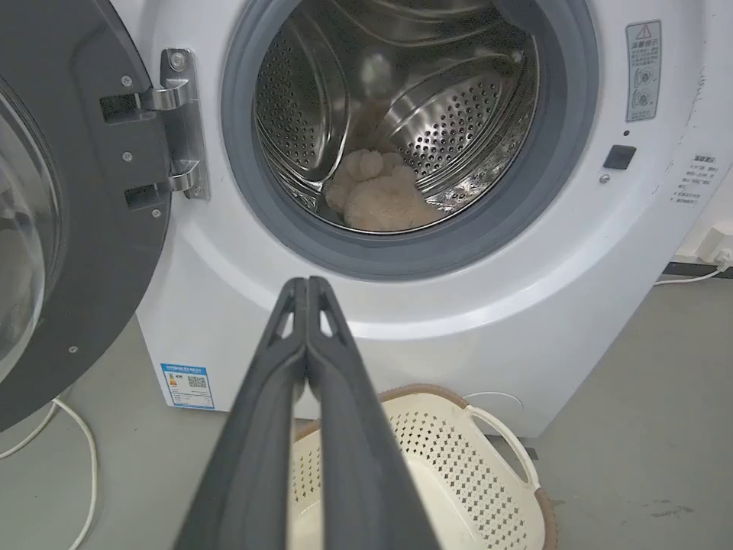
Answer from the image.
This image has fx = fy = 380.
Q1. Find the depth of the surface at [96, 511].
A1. 47.0 cm.

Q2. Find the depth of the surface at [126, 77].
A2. 24.7 cm.

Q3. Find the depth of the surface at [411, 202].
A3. 63.6 cm.

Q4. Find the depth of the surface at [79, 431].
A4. 54.7 cm.

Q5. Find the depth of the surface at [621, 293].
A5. 44.8 cm.

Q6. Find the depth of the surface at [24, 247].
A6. 19.5 cm.

